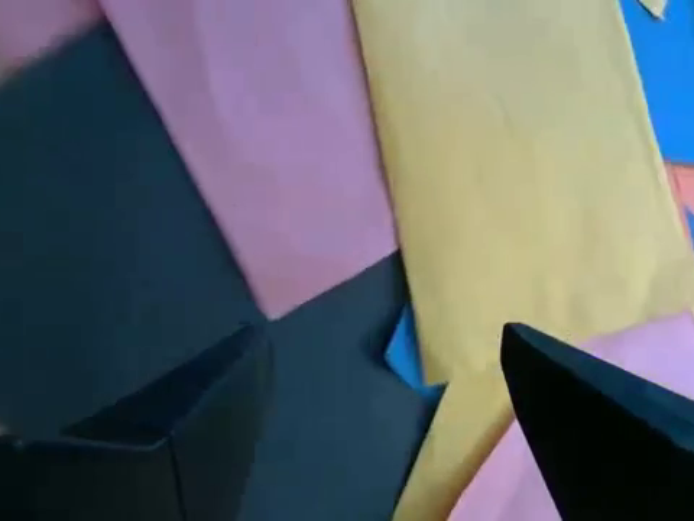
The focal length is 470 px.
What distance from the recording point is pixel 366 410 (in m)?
0.17

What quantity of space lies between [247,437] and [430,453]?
0.12 m

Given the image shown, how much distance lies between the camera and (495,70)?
245 mm

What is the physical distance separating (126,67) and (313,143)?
0.230ft

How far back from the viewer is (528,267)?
226mm

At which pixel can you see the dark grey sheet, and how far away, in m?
(73,248), 0.141 m

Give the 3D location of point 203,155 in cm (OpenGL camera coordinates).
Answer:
(-5.0, 3.7, -16.4)

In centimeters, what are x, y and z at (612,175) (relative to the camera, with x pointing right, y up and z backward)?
(15.7, 5.0, -27.6)

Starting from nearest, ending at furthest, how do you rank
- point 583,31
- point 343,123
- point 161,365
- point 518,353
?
point 518,353, point 161,365, point 343,123, point 583,31

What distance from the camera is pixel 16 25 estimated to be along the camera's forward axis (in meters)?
0.15

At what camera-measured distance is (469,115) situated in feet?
0.75

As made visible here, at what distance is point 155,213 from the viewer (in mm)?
154

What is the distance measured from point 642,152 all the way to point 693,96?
10.8 cm

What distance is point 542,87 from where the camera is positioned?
262 millimetres

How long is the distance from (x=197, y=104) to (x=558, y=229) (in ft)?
0.60

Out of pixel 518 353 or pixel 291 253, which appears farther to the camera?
pixel 291 253

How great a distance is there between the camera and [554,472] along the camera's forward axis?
8.4 cm

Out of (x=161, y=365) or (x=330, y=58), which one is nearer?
(x=161, y=365)
